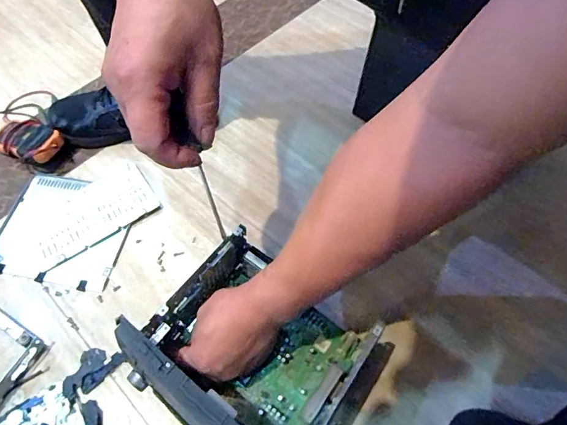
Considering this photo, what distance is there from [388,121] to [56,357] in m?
0.454

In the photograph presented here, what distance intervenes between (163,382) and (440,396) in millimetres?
305

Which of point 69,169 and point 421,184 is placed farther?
point 69,169

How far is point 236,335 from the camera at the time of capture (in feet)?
1.245

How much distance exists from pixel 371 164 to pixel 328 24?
0.587 meters

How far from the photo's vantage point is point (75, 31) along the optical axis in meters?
0.767

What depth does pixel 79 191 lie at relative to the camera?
0.579 meters

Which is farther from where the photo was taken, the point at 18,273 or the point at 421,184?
the point at 18,273

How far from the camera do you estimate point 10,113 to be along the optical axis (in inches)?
25.39

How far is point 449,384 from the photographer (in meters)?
0.472

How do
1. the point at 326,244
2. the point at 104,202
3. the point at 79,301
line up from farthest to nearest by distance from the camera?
the point at 104,202, the point at 79,301, the point at 326,244

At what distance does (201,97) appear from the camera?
0.249 metres

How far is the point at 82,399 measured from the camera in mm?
439

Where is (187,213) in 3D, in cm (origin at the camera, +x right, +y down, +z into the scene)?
(-13.9, 0.0, 56.2)

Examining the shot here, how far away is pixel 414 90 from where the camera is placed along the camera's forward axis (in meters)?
0.273

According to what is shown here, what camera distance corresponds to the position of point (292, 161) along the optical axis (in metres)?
0.615

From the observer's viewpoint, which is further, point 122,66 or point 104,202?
point 104,202

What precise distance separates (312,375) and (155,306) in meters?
0.207

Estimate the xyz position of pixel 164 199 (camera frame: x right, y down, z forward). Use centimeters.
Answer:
(-17.3, -1.9, 56.5)

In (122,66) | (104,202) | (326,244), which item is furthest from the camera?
(104,202)

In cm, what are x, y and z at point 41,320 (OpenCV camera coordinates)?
(-30.3, 13.5, 47.9)

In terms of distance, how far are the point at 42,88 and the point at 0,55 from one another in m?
0.154

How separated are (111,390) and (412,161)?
40.8 centimetres
